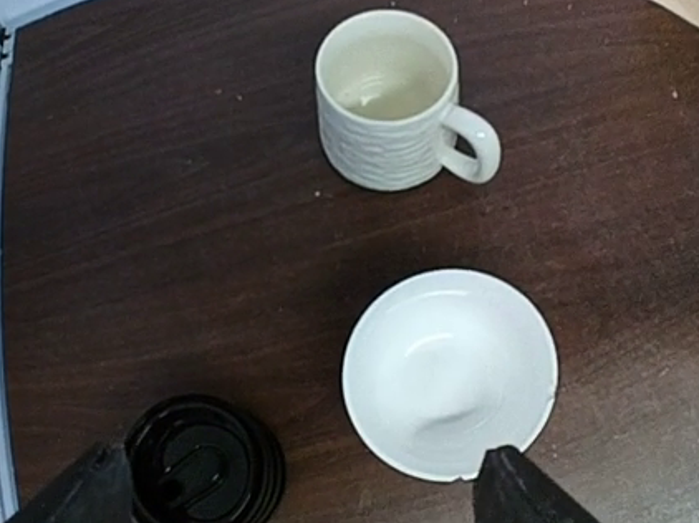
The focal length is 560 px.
In top-left-origin pixel coordinates, would checking whether the y of the cup exceeds the y of the lid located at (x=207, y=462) return true?
Answer:
no
If the lid and the cup traded places, would the cup end up to the left or right of the lid?
Answer:
left
If you covered the right half of this photo with your hand, would most of the lid still be visible?
Answer:
yes
